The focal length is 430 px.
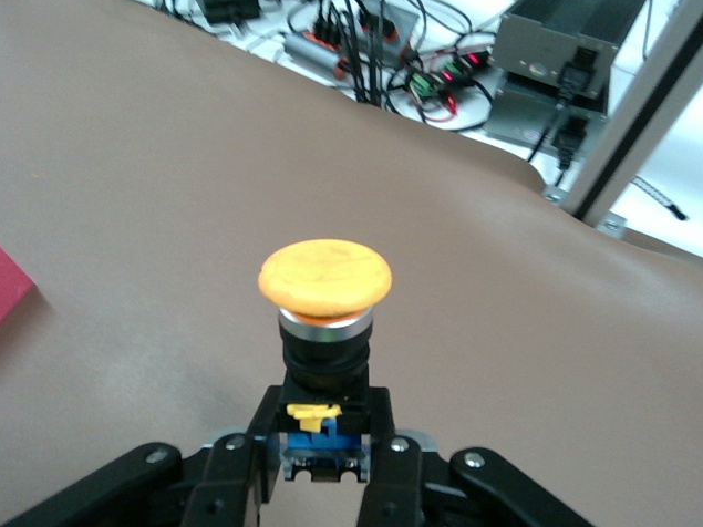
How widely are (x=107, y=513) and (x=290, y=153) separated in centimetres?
39.7

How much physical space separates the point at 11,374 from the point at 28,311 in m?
0.052

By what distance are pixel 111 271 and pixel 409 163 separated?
29.5 cm

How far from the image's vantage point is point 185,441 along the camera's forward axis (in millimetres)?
269

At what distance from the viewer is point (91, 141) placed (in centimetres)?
45.2

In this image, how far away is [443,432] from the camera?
27.8cm

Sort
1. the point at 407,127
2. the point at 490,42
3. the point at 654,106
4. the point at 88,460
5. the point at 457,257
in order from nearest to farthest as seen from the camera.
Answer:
the point at 88,460 → the point at 654,106 → the point at 457,257 → the point at 407,127 → the point at 490,42

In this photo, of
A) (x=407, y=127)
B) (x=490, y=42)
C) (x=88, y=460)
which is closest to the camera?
(x=88, y=460)

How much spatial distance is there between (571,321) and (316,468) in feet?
0.885

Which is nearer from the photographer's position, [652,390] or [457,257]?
[652,390]

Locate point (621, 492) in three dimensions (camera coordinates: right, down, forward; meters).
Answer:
(0.165, 0.140, 0.258)

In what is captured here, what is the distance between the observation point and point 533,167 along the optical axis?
44.2 centimetres

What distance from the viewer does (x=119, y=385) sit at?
0.951 ft

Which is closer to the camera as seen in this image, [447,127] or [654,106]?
[654,106]

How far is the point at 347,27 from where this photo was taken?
21.98 inches

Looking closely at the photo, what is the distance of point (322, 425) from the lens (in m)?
0.131

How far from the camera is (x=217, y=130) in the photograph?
1.545ft

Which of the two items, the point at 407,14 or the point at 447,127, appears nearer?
the point at 447,127

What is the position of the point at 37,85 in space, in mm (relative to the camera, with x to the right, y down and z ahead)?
(-376, -213, 514)

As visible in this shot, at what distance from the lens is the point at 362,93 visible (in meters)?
0.531

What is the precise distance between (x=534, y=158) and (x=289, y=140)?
0.876 feet

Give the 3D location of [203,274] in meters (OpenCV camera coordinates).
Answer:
(-0.121, 0.009, 0.350)

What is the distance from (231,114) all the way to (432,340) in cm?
34.7
